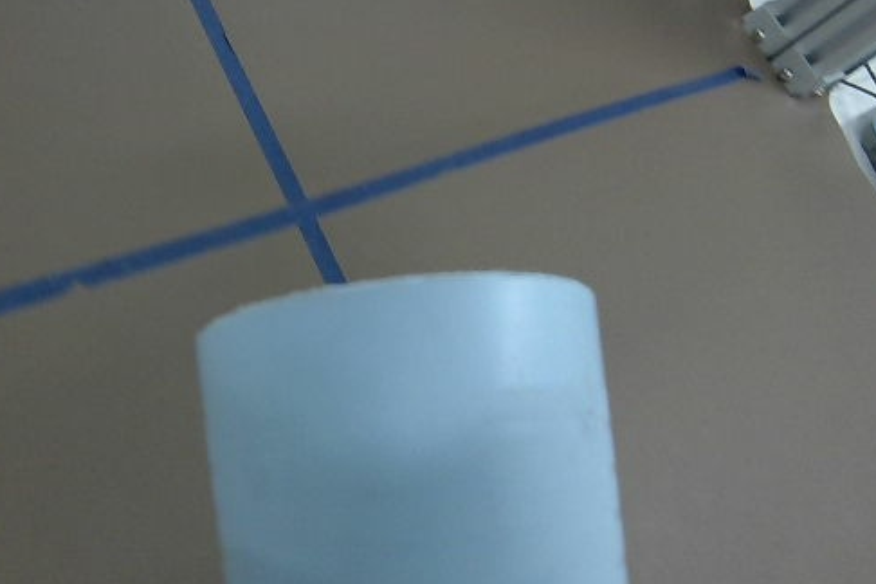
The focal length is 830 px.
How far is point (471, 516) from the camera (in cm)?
10.7
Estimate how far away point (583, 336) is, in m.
0.124
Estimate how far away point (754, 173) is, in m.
0.511
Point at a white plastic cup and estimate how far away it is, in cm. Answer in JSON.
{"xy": [410, 431], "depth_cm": 10.7}
